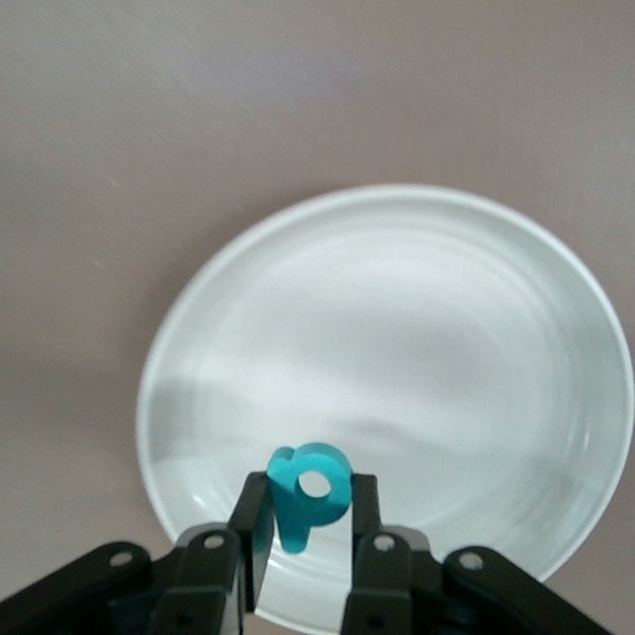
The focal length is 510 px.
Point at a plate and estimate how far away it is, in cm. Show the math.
Pixel: (412, 327)
Edges: (152, 345), (632, 399)
Apparent size = sqrt((632 - 152)^2 + (399 - 345)^2) = 483 px
True size ≈ 18.9 cm
Depth = focal length * true size / apparent size = 510 * 18.9 / 483 = 20.0 cm
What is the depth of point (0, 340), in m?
0.21
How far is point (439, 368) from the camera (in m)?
0.22
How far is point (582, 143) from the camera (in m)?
0.21
